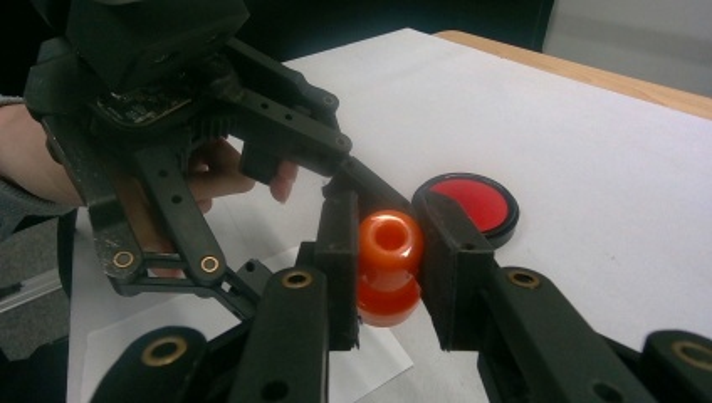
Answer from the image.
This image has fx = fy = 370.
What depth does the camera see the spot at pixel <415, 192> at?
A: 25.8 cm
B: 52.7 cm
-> A
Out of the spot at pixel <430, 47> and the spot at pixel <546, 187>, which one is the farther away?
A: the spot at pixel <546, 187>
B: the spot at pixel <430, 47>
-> B
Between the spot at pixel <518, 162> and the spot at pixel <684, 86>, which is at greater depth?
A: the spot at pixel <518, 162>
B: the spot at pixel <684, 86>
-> B
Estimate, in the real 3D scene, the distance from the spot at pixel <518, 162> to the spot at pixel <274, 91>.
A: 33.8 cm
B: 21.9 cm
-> B
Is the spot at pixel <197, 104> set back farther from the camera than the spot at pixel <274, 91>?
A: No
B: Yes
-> A
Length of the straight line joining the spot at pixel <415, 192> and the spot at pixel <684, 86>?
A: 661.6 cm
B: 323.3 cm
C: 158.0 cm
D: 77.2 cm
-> C
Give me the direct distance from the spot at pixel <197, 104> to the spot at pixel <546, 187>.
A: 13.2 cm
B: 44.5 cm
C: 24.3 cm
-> C
